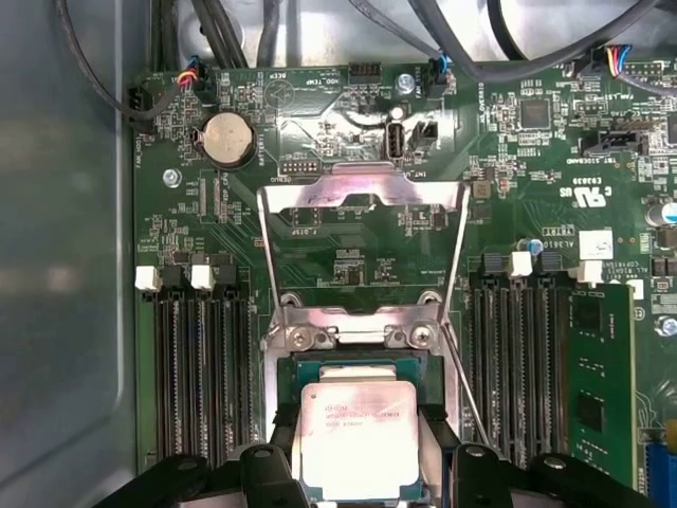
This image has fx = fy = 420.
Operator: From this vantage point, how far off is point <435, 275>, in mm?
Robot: roughly 166 mm
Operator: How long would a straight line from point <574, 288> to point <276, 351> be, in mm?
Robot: roughly 114 mm
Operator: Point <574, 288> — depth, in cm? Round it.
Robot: roughly 15 cm
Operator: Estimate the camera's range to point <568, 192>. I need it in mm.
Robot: roughly 166 mm
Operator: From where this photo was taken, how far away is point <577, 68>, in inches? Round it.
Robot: roughly 6 in
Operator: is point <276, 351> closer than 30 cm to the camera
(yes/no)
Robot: yes
